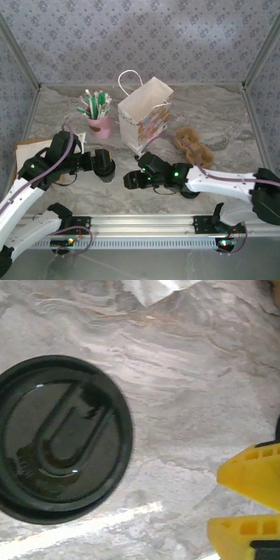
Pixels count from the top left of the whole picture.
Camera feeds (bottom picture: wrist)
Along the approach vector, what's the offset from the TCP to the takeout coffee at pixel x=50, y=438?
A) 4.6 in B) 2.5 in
B
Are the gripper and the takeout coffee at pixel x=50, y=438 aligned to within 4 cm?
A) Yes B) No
B
